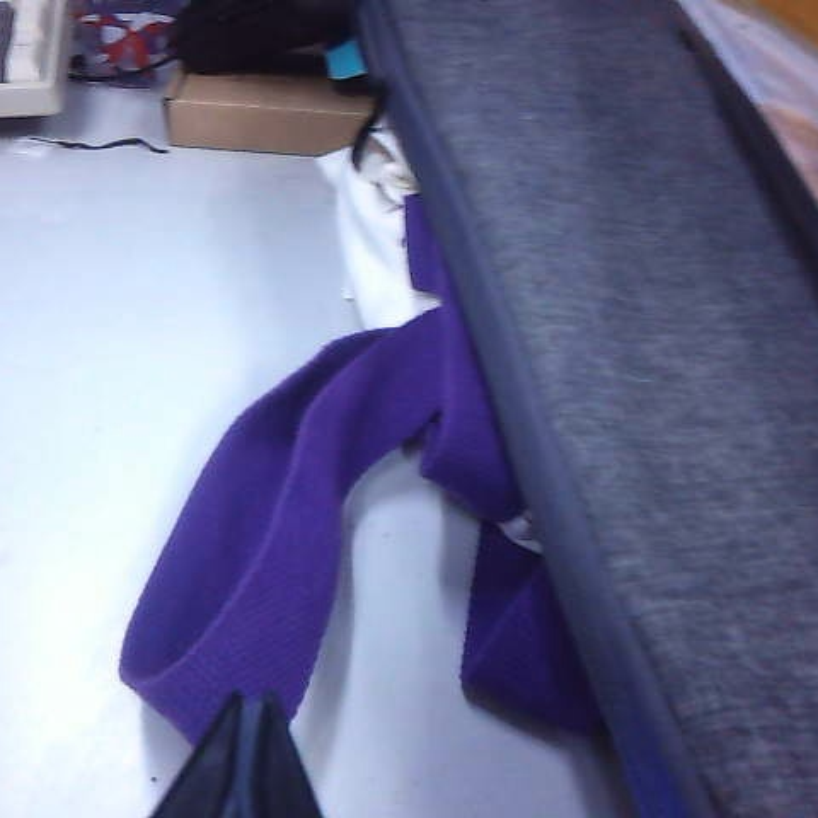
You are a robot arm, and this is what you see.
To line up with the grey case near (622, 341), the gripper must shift right.
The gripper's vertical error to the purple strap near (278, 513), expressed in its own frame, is 56 millimetres down.
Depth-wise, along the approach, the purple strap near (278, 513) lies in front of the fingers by 105 millimetres.
